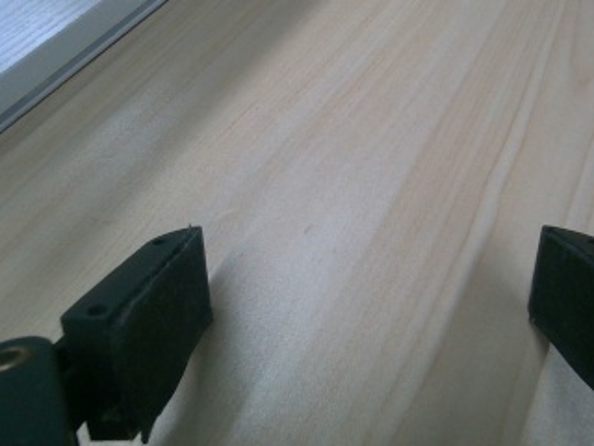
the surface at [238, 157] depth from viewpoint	5.0 inches
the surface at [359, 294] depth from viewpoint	4.0 inches
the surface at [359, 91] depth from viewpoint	5.4 inches
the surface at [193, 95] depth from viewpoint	5.5 inches
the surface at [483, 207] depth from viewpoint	4.4 inches
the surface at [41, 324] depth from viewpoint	4.1 inches
